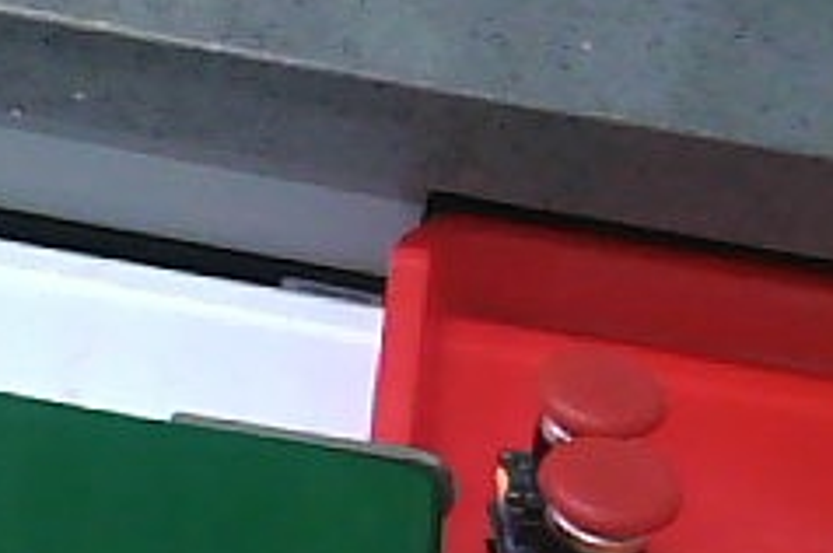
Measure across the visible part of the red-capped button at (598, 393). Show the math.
Actual span ~ 3.5 cm
Edge pixels: (540, 393), (663, 393)
Span in the image = 663 - 540 = 123 px
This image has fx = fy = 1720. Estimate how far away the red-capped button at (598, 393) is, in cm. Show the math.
Distance from the camera = focal length * actual span / span in the image = 1720 * 3.5 / 123 = 48.9 cm
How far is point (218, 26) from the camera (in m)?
0.59
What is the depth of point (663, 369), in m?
0.63
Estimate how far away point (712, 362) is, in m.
0.64
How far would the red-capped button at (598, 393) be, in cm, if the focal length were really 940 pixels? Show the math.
Distance from the camera = focal length * actual span / span in the image = 940 * 3.5 / 123 = 26.7 cm
